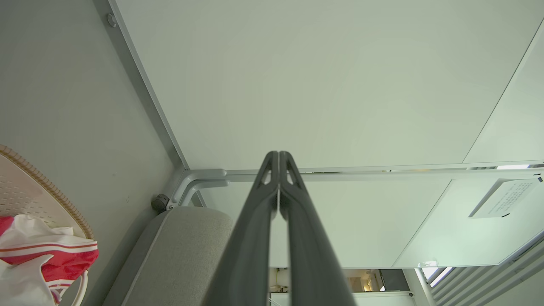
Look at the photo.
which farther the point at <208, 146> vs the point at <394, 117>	the point at <208, 146>
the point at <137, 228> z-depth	67cm
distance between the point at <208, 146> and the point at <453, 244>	143cm
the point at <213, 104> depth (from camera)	69cm
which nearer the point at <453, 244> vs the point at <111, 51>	the point at <111, 51>
